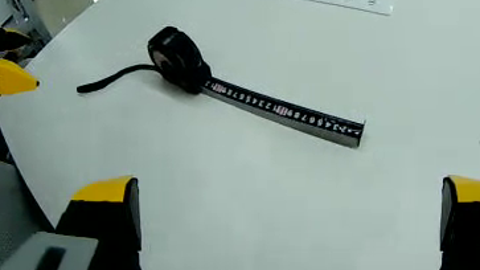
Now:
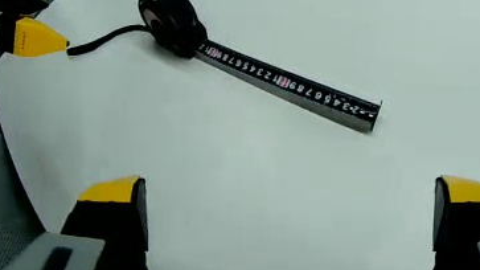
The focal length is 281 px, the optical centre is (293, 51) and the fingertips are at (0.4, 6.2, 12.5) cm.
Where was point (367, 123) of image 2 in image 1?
[354, 139]
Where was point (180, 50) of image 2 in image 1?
[188, 87]
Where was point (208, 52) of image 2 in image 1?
[213, 88]
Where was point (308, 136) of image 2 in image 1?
[302, 156]
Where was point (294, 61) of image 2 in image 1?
[287, 90]
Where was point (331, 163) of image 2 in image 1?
[326, 175]
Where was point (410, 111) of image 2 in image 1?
[391, 128]
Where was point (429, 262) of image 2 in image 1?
[436, 262]
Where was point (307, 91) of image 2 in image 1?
[302, 117]
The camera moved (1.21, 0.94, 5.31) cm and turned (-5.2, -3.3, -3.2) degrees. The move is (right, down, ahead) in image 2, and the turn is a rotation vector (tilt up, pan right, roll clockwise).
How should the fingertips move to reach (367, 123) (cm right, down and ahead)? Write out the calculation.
Match in image 1: (354, 139)
Lens distortion: small
Without the rotation = (354, 139) rotated by (5.2, 3.3, 3.2) degrees = (365, 116)
Parallax in y = 116 − 123 = -7 px, too small to triangulate
Depth ≈ 24.7 cm
Right of the camera ≈ 6.8 cm
Down from the camera ≈ 6.6 cm
Offset = (right, down, depth) − fingertips = (6.8, 6.6, 24.7) − (0.4, 6.2, 12.5) = (6.4, 0.4, 12.2) cm
If I closed now, would that point be between the fingertips? no
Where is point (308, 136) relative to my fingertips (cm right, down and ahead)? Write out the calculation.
Match in image 1: (302, 156)
Lens distortion: small
Without the rotation = (302, 156) rotated by (5.2, 3.3, 3.2) degrees = (313, 129)
Parallax in y = 129 − 136 = -7 px, too small to triangulate
Depth ≈ 25.7 cm
Right of the camera ≈ 1.4 cm
Down from the camera ≈ 8.1 cm
Offset = (right, down, depth) − fingertips = (1.4, 8.1, 25.7) − (0.4, 6.2, 12.5) = (1.0, 1.9, 13.2) cm
If I closed now, would that point be between the fingertips? no
